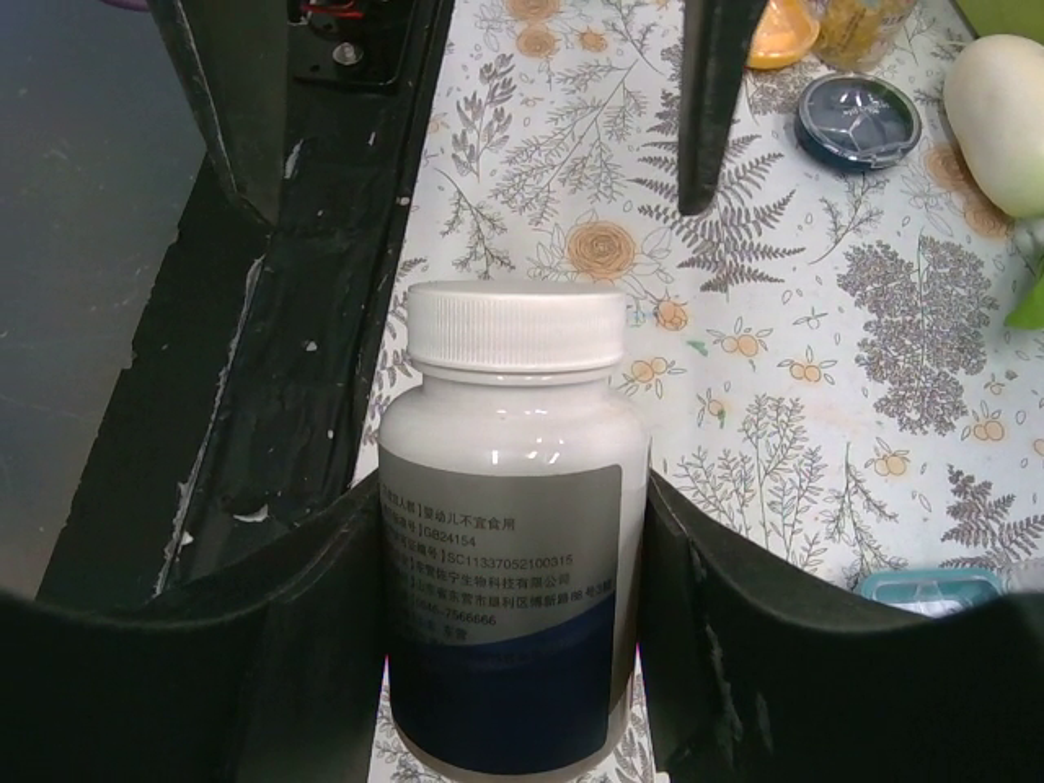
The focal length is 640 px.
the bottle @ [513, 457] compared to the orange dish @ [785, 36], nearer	the bottle
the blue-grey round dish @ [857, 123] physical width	7.6 cm
